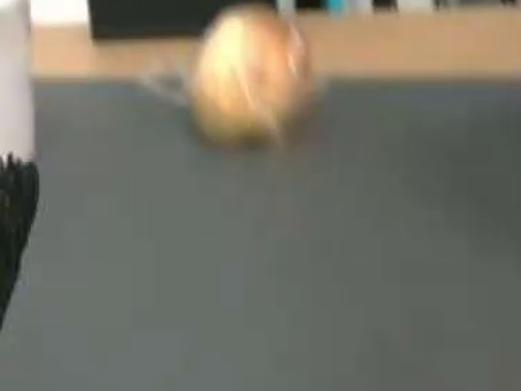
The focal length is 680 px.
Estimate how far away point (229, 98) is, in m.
0.458
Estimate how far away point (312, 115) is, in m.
0.517
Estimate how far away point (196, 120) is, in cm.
53.3
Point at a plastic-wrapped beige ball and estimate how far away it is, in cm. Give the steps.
Position in the image: (253, 63)
Edges: (192, 74), (312, 74)
Span in the image = 312 - 192 = 120 px
Real span ≈ 8.3 cm
Distance = focal length × real span / span in the image = 680 × 8.3 / 120 = 47.0 cm
